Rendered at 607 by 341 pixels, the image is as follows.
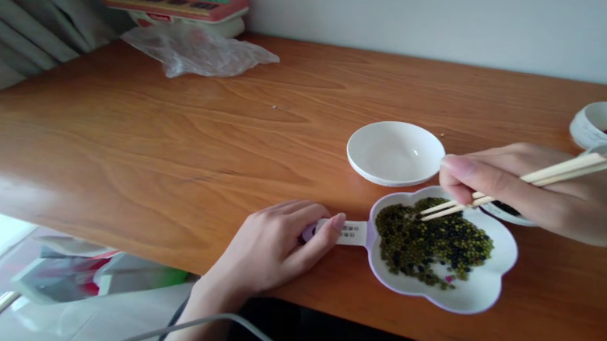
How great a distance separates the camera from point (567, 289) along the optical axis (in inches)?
8.50

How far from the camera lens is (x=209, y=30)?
474 millimetres

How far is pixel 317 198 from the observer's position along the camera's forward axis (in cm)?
31.8

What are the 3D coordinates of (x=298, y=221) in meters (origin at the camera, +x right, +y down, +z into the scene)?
(-0.001, 0.062, 0.242)

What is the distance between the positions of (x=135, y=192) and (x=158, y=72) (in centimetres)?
35.1

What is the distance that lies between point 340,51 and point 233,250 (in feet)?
1.741

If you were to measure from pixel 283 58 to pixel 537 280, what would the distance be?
0.616 meters

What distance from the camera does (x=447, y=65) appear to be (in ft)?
1.435

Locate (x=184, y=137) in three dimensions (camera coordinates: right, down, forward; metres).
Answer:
(-0.173, -0.070, 0.402)

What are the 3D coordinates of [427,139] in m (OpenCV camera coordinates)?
(0.153, -0.051, 0.272)

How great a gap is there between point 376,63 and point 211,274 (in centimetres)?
52.9

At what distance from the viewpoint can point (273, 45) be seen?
0.533 metres

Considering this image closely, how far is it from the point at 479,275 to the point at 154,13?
2.519 ft

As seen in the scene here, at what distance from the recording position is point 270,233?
0.238m

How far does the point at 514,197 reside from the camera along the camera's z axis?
115 mm

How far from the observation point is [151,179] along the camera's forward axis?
362 millimetres

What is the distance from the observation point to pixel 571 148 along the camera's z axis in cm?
27.8
